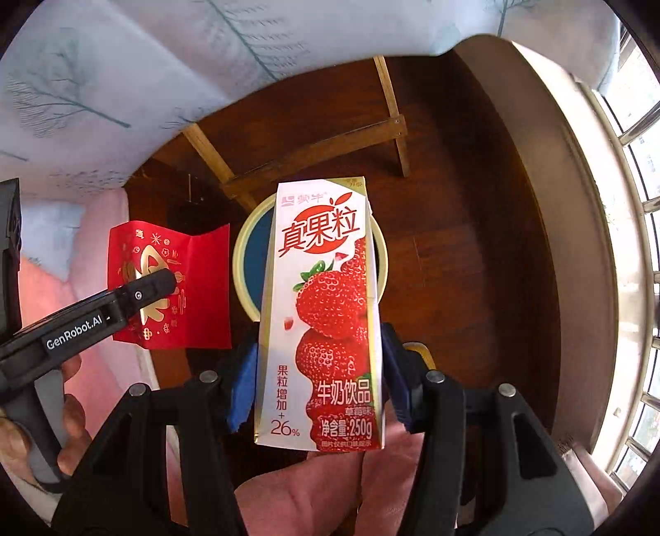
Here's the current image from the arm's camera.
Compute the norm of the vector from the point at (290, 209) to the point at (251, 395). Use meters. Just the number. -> 0.078
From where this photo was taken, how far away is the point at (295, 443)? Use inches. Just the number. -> 2.7
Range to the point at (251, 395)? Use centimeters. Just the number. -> 7.2
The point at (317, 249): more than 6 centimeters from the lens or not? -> Yes
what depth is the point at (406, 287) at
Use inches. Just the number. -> 20.7
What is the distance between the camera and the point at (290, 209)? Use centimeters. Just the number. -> 11.2
